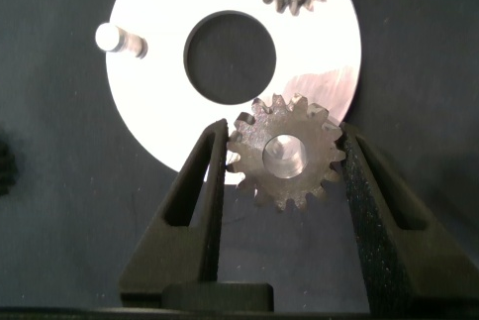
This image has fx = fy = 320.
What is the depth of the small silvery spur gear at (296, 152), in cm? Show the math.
Real size ≈ 3.8 cm
Opposite edges: (234, 152), (343, 152)
Size in the image = 343 - 234 = 109 px
Distance = focal length · real size / size in the image = 320 · 3.8 / 109 = 11.2 cm
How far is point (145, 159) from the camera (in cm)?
18.8
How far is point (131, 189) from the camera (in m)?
0.191
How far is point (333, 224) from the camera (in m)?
0.187
